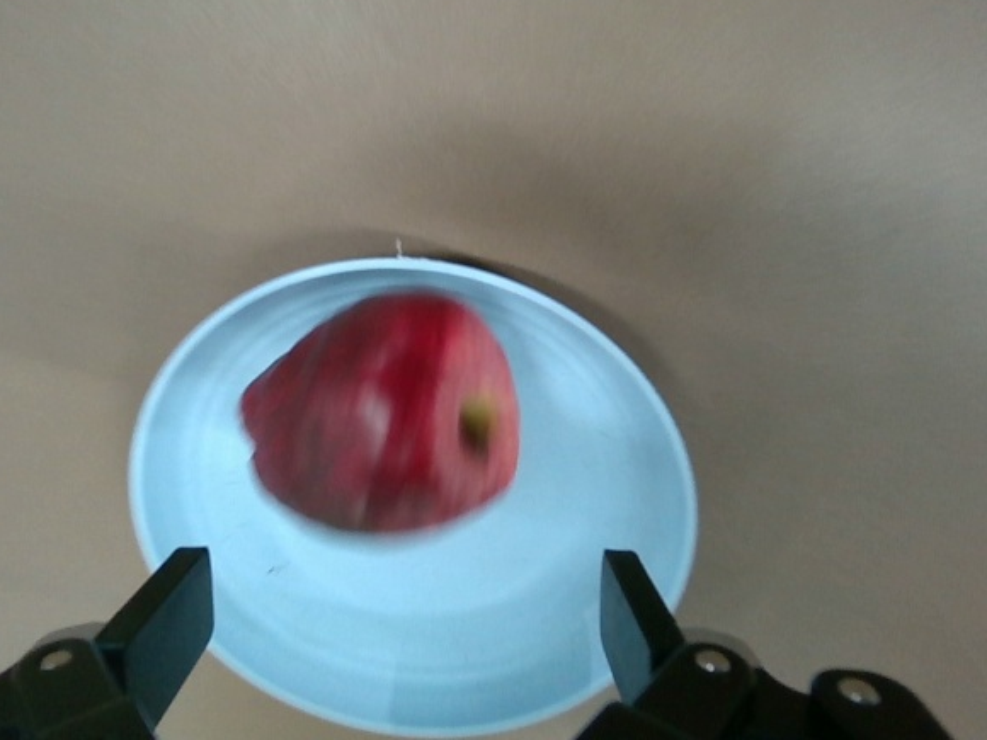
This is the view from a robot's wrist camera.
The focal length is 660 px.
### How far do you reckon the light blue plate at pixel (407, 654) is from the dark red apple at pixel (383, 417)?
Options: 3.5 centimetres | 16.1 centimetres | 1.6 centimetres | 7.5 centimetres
16.1 centimetres

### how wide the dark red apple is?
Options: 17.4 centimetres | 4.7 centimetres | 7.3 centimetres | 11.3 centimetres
7.3 centimetres

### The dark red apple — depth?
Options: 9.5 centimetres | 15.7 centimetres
15.7 centimetres

